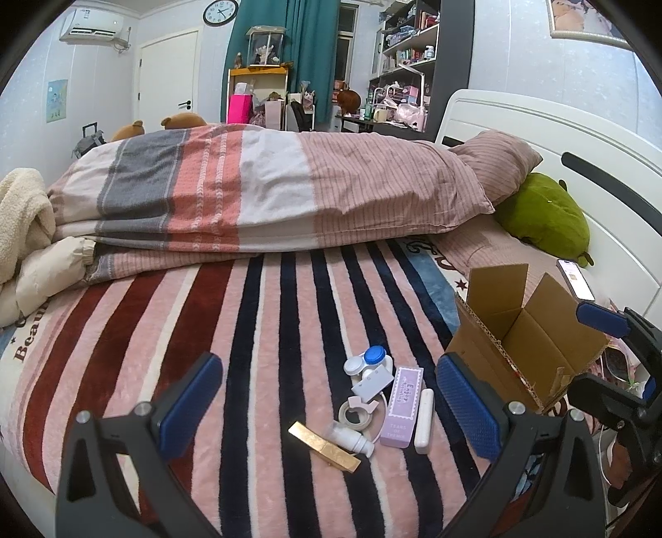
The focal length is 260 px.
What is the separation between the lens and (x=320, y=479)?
216mm

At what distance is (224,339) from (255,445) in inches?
6.73

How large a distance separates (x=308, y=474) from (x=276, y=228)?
1.438 ft

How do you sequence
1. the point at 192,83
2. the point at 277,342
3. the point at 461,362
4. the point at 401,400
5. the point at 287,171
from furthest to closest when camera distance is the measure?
the point at 192,83
the point at 287,171
the point at 277,342
the point at 401,400
the point at 461,362

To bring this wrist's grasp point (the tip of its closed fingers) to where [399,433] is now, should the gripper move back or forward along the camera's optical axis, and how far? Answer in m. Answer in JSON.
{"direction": "forward", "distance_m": 0.119}

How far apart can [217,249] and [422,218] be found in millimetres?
460

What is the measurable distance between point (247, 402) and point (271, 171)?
45.4 cm

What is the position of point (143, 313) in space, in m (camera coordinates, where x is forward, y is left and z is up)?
(0.363, 0.333, -0.060)

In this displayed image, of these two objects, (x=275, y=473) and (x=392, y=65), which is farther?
(x=392, y=65)

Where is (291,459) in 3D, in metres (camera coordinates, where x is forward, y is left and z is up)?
(0.232, 0.043, -0.202)

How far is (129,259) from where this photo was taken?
0.418 meters

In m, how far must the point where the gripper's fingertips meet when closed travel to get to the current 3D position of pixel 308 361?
0.234

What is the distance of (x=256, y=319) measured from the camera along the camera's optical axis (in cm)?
40.1

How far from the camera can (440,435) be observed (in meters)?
0.261

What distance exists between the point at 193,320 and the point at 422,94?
1.864 m

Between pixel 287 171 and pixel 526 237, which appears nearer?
pixel 287 171

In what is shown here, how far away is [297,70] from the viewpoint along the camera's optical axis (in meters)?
1.986

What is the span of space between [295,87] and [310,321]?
8.938 ft

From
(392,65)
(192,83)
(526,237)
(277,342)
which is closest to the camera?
(277,342)

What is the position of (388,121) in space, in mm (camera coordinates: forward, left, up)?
(1392, -384, 1028)

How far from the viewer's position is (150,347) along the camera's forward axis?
312mm

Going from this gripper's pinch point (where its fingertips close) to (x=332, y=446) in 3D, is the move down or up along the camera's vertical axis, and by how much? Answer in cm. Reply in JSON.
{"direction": "down", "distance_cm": 14.8}

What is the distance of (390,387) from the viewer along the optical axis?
325 millimetres

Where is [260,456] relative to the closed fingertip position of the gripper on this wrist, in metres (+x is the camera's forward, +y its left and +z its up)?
(0.098, 0.078, -0.165)

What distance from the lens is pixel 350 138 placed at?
607 mm

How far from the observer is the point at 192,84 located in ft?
6.314
